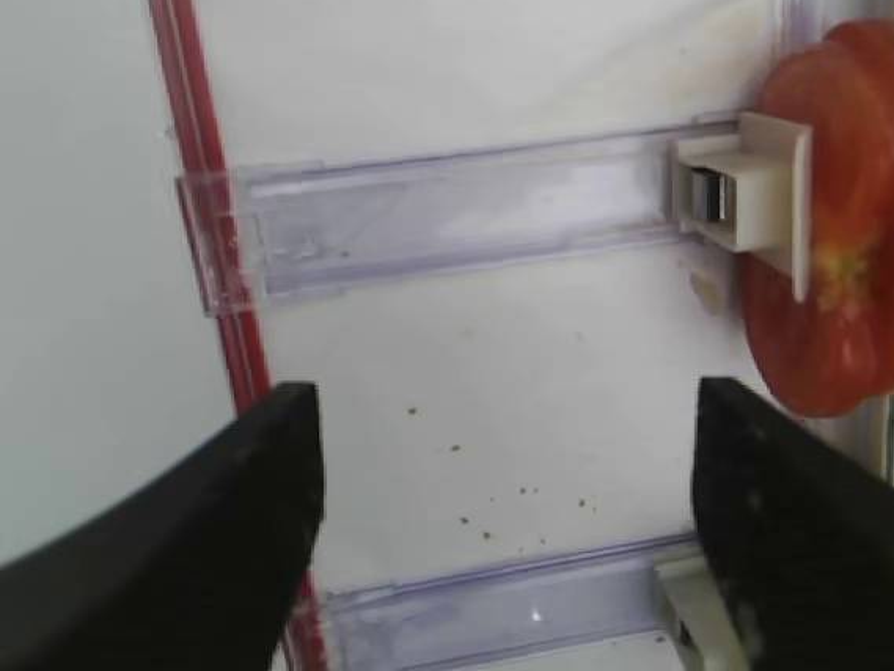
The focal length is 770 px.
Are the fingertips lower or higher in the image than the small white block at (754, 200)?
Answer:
Lower.
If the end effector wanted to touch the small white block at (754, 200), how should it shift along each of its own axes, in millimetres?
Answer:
right 58; up 16; forward 70
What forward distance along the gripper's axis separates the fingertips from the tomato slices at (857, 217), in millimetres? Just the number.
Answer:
60
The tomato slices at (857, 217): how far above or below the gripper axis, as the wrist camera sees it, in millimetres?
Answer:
up 15
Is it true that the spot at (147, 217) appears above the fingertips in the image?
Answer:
Yes.
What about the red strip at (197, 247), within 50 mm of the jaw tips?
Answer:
No.
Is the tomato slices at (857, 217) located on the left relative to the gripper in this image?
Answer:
No.
